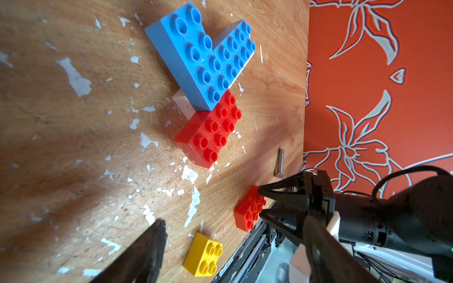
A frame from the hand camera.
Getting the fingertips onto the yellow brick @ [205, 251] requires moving 2.4 centimetres to the left, 8.4 centimetres down and 3.4 centimetres forward.
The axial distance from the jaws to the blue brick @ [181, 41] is 5.3 centimetres.
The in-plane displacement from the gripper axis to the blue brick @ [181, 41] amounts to 3.0 centimetres to the left and 9.3 centimetres up.
